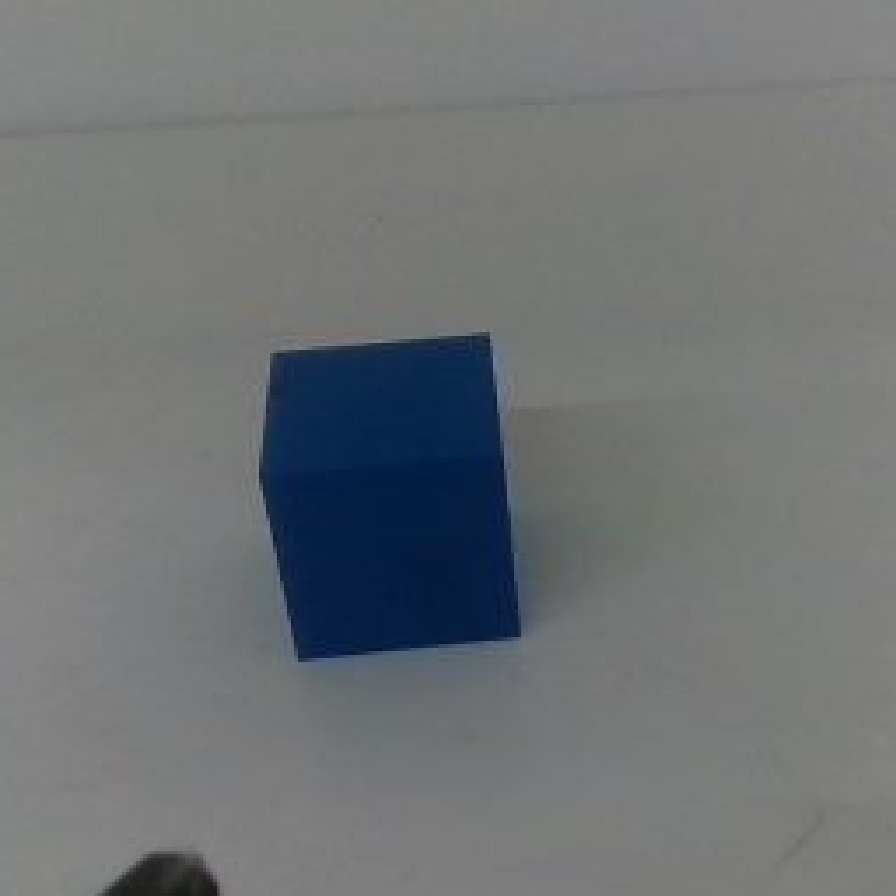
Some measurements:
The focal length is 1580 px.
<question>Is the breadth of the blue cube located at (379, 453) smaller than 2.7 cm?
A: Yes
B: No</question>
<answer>B</answer>
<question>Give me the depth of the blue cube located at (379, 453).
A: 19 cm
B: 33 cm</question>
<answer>B</answer>
